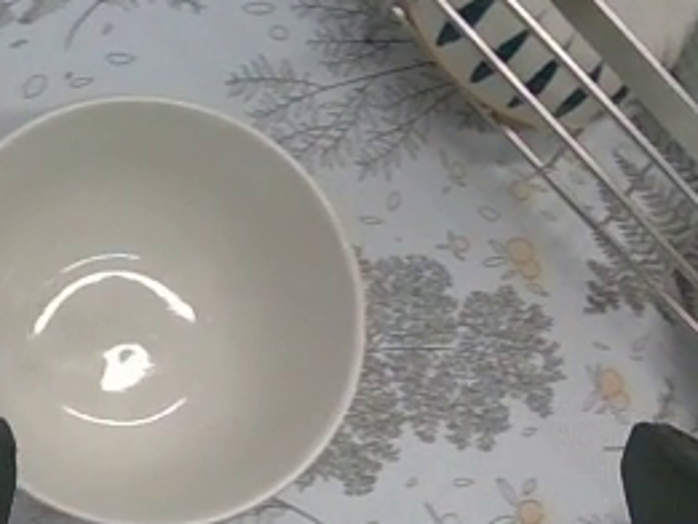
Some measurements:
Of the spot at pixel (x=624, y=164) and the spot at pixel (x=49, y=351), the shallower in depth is the spot at pixel (x=49, y=351).
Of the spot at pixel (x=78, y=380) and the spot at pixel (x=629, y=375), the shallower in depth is the spot at pixel (x=78, y=380).
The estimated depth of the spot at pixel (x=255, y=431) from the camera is 306 mm.
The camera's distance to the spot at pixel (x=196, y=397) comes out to 331 mm.
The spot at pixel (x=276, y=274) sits 315 mm from the camera.
